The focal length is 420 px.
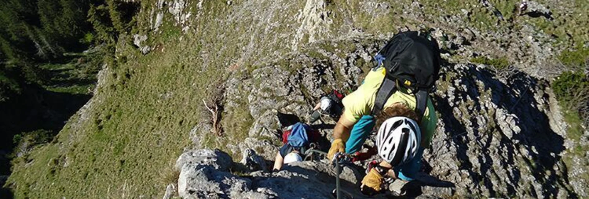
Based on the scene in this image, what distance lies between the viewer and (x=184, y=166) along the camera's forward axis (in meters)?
7.68

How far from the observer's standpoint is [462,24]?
20031mm

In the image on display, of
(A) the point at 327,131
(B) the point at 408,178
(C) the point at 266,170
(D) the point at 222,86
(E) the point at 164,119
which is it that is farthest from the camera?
(E) the point at 164,119

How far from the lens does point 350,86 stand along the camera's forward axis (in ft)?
46.9

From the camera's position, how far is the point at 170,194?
26.0 feet

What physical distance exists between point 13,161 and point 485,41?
55194 millimetres

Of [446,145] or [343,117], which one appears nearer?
[343,117]

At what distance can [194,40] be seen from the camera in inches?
1441

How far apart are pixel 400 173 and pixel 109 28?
166 ft

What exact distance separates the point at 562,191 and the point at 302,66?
8855 mm

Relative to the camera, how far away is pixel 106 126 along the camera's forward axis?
128 ft

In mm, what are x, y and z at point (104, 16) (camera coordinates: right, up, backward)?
(-24439, 10665, -54656)

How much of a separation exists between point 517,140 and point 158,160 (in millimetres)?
20008

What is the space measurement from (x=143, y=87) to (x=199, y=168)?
3418cm

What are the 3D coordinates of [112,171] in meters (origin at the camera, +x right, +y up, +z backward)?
(-13.89, -5.51, -32.38)

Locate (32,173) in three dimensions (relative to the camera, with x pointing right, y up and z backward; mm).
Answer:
(-27435, -7758, -44406)

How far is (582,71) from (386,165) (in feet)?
49.0

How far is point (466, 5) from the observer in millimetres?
20906

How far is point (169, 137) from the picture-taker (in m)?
27.3

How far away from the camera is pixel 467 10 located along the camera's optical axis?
20.7 metres

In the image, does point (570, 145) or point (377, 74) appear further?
point (570, 145)

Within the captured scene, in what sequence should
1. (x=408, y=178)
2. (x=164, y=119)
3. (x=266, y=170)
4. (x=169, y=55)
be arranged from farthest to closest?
(x=169, y=55) → (x=164, y=119) → (x=266, y=170) → (x=408, y=178)

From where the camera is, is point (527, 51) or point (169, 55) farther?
point (169, 55)
